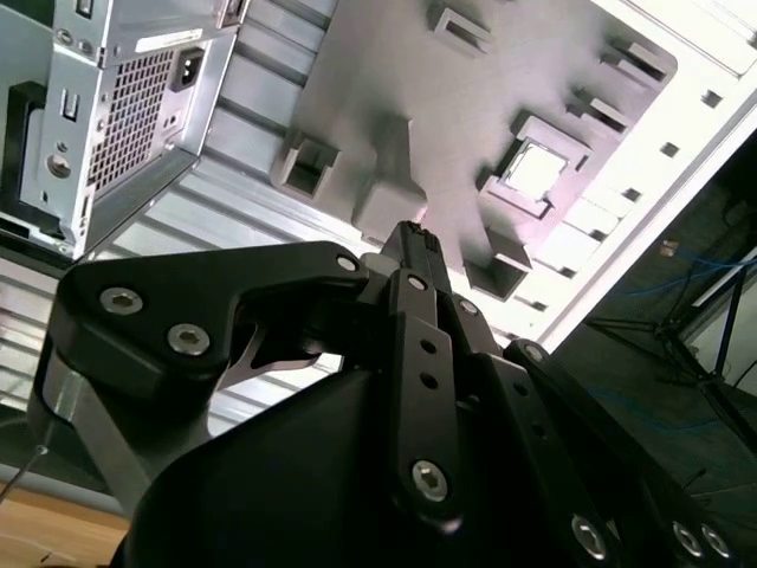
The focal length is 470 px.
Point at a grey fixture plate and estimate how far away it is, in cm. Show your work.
Position in the image: (385, 65)
Edges: (322, 46), (599, 169)
Size in pixels = sqrt((599 - 322)**2 + (169 - 46)**2) = 303 px
Real size ~ 21.6 cm
Depth = focal length * real size / size in pixels = 470 * 21.6 / 303 = 33.5 cm
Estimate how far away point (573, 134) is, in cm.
33.2
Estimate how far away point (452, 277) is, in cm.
40.7
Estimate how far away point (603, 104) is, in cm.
29.8
